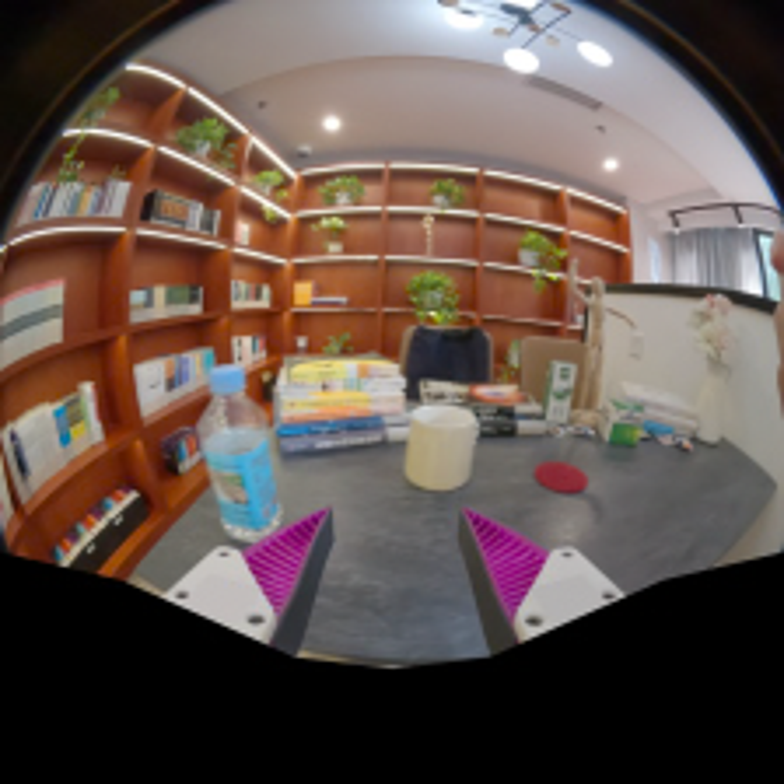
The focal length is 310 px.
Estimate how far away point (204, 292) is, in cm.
159.2
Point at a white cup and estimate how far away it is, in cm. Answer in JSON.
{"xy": [439, 453], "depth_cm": 35.6}
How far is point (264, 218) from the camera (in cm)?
215.4
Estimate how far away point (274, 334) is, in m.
2.603
